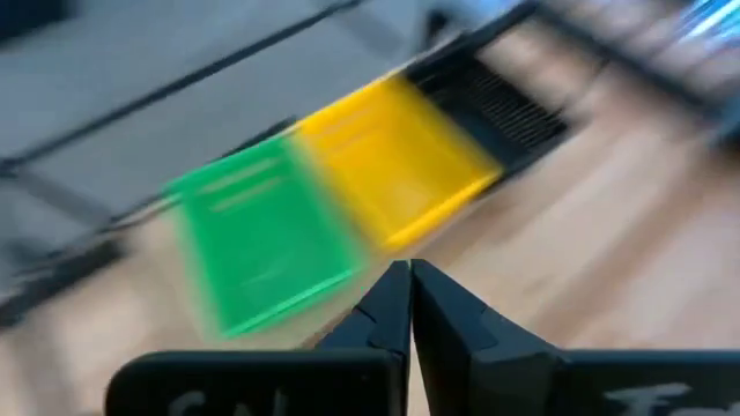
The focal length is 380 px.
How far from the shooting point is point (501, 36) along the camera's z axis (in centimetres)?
58.3

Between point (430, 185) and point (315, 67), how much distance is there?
5.389ft

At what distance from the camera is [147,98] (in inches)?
69.22

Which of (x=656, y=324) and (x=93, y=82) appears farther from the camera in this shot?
(x=93, y=82)

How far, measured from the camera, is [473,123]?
0.411 meters

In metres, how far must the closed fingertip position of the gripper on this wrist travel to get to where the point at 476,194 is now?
0.230

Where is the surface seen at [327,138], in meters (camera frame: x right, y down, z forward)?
(-0.046, -0.074, 0.375)

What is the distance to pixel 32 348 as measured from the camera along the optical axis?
1.186ft

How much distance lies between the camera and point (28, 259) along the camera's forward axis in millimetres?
376

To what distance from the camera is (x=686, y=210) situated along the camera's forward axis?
42.9 cm

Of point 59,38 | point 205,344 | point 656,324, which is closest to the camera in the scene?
point 205,344

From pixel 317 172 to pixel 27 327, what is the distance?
33.4 centimetres

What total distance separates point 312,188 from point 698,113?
0.520 m

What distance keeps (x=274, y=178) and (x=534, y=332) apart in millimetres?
293

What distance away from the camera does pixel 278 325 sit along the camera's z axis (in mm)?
325

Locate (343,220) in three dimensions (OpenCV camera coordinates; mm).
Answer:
(-25, 7, 324)

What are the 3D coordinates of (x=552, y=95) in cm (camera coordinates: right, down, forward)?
(25.3, -16.6, 52.7)

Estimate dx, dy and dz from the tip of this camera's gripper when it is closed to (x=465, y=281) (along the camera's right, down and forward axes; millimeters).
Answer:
(86, 53, 280)

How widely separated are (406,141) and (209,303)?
244mm

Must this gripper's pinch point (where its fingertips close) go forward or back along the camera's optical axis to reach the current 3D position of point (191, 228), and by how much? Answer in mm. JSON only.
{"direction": "forward", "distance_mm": 210}

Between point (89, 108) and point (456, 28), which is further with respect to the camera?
point (89, 108)

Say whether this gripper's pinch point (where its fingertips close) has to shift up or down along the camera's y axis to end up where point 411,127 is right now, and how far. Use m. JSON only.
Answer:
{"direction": "up", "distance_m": 0.105}

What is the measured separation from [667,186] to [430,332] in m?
0.504

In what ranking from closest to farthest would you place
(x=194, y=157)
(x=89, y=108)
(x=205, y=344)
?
1. (x=205, y=344)
2. (x=194, y=157)
3. (x=89, y=108)

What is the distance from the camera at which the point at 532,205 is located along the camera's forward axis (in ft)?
1.431

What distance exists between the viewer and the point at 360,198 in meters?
0.385

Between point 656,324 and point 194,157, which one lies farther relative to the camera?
point 194,157
